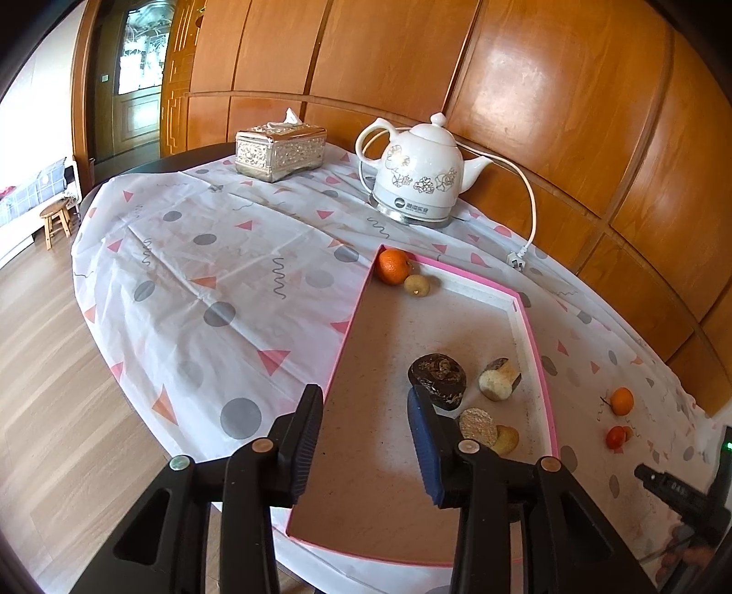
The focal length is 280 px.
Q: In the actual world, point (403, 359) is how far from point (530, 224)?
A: 17.0 inches
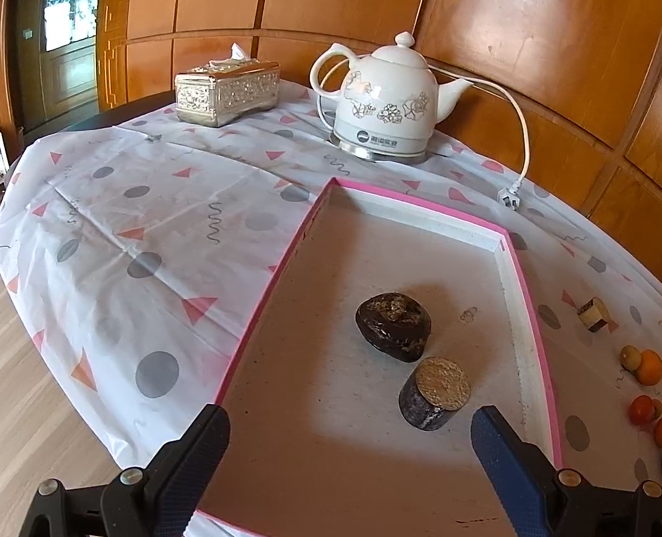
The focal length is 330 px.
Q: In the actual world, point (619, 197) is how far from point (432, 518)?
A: 21.6 inches
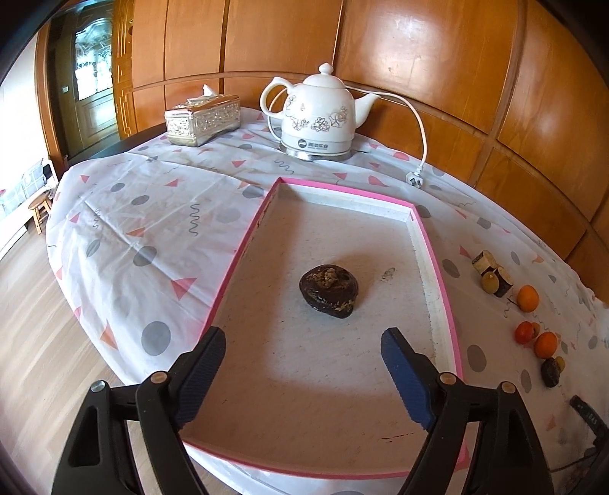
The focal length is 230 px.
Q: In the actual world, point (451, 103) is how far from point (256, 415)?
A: 22.8 inches
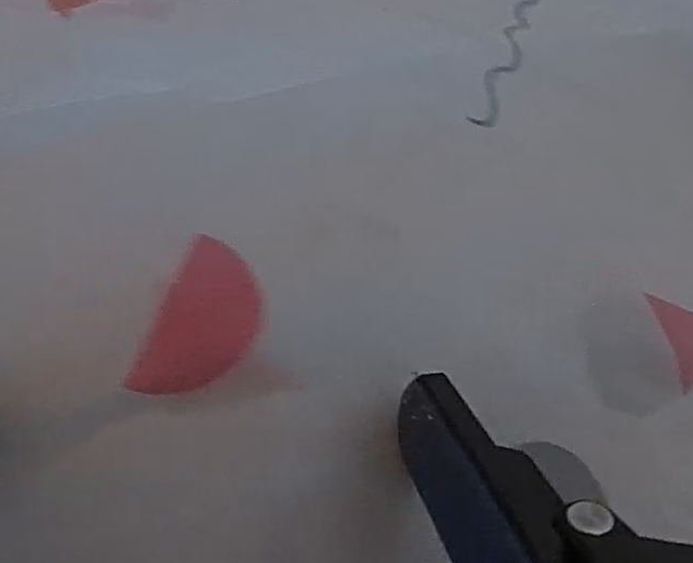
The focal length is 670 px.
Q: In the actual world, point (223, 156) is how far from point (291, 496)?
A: 3.1 inches
